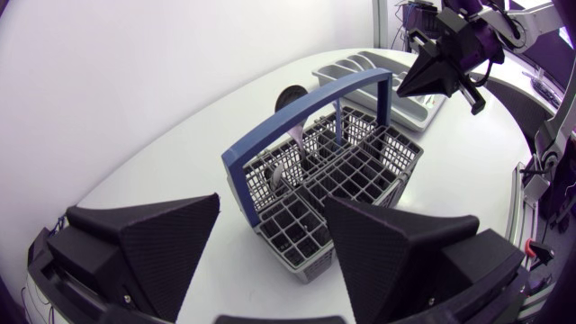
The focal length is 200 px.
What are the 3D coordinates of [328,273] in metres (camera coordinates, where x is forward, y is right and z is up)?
(0.243, 0.070, -0.178)

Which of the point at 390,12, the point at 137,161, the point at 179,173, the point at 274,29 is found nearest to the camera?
the point at 179,173

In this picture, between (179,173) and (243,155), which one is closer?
(243,155)

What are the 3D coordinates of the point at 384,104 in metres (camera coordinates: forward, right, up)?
(0.239, 0.138, 0.055)

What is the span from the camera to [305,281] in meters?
0.22

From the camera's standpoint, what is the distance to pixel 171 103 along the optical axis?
59.7cm

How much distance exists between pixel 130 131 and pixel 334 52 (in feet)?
2.87

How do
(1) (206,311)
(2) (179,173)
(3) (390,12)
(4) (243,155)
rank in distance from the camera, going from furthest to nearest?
(3) (390,12) > (2) (179,173) > (1) (206,311) > (4) (243,155)

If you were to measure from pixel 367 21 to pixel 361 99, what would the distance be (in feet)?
3.08

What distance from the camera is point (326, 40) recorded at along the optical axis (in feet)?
2.96

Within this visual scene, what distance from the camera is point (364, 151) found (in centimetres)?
24.1

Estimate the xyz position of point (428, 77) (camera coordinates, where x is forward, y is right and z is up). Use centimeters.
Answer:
(19.8, 19.0, 8.8)

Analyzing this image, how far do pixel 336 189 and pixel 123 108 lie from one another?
630 millimetres

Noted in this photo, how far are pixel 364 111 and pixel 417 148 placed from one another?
0.28 m

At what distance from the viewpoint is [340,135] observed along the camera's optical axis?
0.864 feet

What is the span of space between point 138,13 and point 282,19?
543mm

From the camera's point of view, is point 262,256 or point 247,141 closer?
point 247,141

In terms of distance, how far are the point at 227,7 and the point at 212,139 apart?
448 mm

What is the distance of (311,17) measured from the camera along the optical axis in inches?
30.94

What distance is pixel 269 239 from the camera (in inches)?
7.05

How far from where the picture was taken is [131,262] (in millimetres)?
38

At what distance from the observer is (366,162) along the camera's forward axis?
0.23 metres

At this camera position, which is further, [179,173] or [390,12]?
[390,12]
